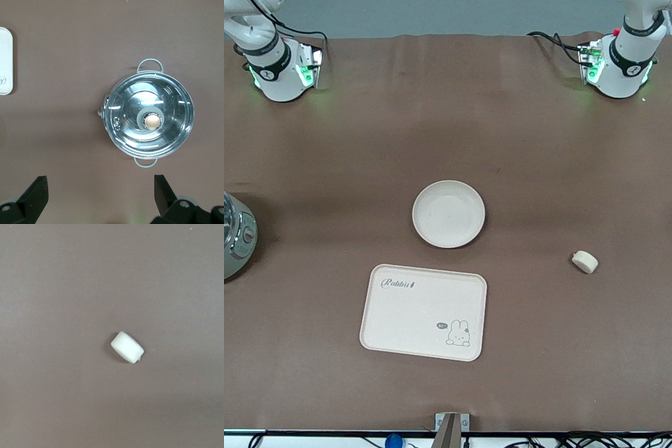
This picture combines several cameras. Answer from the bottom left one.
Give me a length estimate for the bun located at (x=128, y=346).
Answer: Best guess, 63 mm.
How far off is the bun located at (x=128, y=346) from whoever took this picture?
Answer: Close to 587 mm.
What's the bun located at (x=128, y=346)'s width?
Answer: 42 mm wide.
